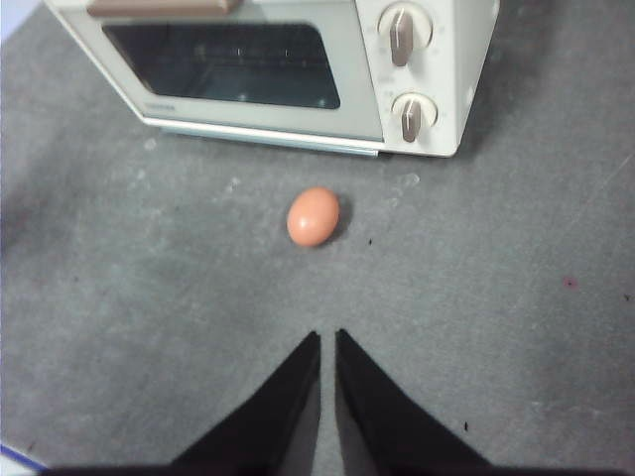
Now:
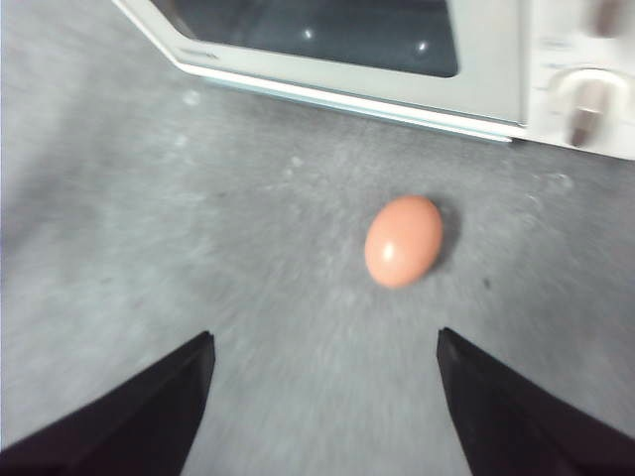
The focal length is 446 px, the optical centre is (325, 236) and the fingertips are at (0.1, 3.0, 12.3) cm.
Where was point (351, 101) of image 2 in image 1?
[274, 134]
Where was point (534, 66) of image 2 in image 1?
[380, 96]
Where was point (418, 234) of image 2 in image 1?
[323, 209]
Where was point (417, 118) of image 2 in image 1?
[319, 142]
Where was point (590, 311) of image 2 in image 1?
[432, 248]
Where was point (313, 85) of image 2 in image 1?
[246, 125]
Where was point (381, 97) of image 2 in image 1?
[295, 129]
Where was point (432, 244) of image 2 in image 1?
[333, 216]
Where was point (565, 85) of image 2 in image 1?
[397, 106]
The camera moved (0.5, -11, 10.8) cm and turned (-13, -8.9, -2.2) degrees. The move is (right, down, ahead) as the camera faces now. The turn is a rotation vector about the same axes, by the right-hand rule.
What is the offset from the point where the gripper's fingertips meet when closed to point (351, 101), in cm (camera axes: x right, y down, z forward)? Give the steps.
In image 1: (274, 134)
Lens distortion: small
With the camera's turn undone = (274, 134) rotated by (13, 8.9, 2.2) degrees = (349, 20)
Shift in y = 20 - 101 = -81 px
Pixels from centre = 20 - 236 = -216 px
Depth = (focal length × move down - pixels from centre × move ahead) / shift = (446 × (-11) - (-216) × 10.8) / (-81) = (-4906 - (-2332.8)) / (-81) = -2573.2 / (-81) = 31.8 cm
Right of the camera = (x - centre x) × depth / focal length = (351 - 325) × 31.8 / 446 = 1.9 cm
Down from the camera = (y - centre y) × depth / focal length = (101 - 236) × 31.8 / 446 = -9.6 cm
Offset = (right, down, depth) - fingertips = (1.9, -9.6, 31.8) - (0.1, 3.0, 12.3) = (1.8, -12.6, 19.5) cm
Between the fingers? no
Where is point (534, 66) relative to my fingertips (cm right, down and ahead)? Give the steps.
In image 1: (380, 96)
Lens distortion: small
With the camera's turn undone = (380, 96) rotated by (13, 8.9, 2.2) degrees = (471, -30)
Shift in y = -30 - 66 = -96 px
Pixels from centre = -30 - 236 = -266 px
Depth = (focal length × move down - pixels from centre × move ahead) / shift = (446 × (-11) - (-266) × 10.8) / (-96) = (-4906 - (-2872.8)) / (-96) = -2033.2 / (-96) = 21.2 cm
Right of the camera ≈ 9.8 cm
Down from the camera ≈ -8.0 cm
Offset = (right, down, depth) - fingertips = (9.8, -8.0, 21.2) - (0.1, 3.0, 12.3) = (9.7, -11.0, 8.9) cm
Between the fingers? no
